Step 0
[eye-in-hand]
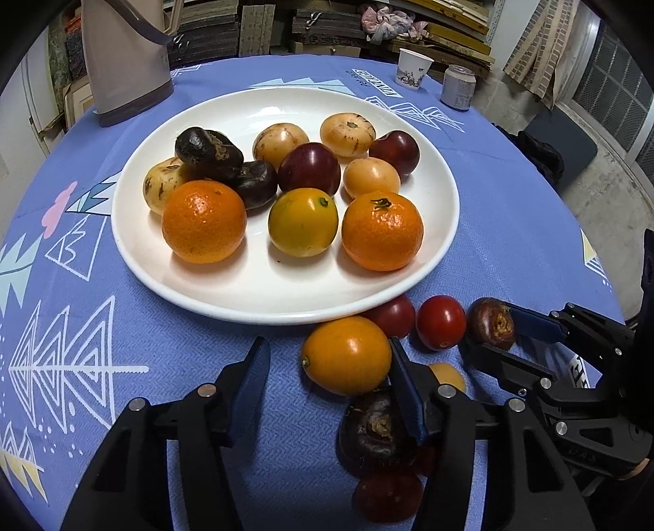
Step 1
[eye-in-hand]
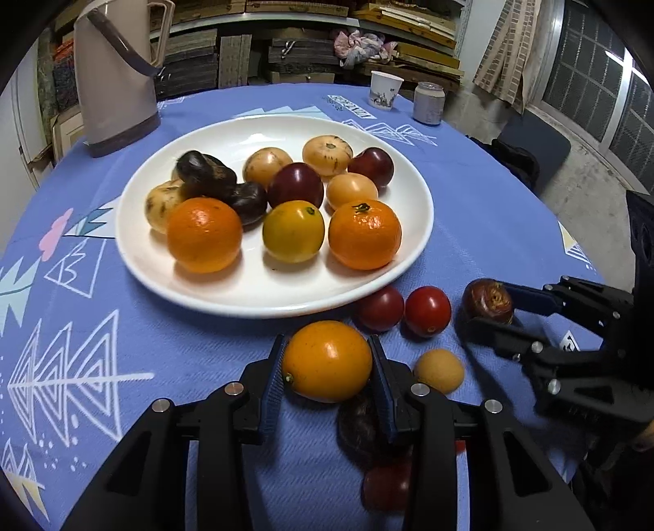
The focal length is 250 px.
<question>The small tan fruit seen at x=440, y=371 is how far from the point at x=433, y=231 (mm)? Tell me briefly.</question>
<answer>Best guess: 140 mm.</answer>
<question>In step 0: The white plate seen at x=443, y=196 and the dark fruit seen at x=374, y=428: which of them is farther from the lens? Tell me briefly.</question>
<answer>Looks like the white plate.</answer>
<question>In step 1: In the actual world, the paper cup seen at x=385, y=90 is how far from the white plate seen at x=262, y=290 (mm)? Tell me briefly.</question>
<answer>Best guess: 508 mm.</answer>
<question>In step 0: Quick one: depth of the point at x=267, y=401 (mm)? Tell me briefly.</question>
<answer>Somewhere near 111 mm.</answer>
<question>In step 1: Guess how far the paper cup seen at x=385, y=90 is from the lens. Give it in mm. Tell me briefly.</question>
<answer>411 mm or so.</answer>
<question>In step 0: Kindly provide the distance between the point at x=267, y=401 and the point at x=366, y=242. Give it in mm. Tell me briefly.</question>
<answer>Around 93 mm, point to point.</answer>
